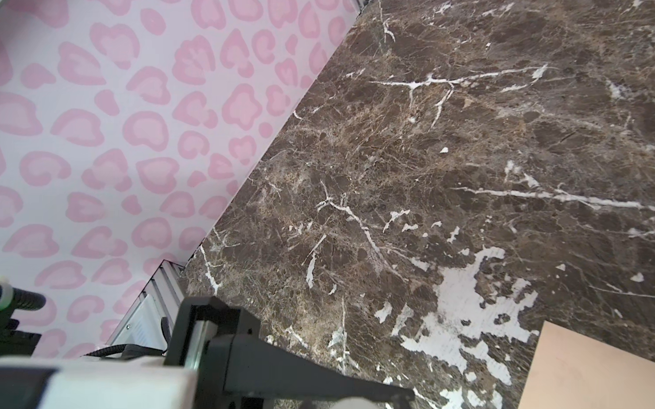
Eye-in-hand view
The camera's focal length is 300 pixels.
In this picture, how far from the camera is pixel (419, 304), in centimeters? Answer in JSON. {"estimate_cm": 31.7}
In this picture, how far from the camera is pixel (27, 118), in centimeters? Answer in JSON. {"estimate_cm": 49.7}
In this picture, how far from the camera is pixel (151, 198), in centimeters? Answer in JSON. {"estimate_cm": 62.8}
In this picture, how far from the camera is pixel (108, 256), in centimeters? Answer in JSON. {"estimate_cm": 61.6}
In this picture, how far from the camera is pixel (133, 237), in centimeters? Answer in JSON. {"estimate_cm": 63.2}
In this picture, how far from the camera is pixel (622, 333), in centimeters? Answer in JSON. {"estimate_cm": 21.4}
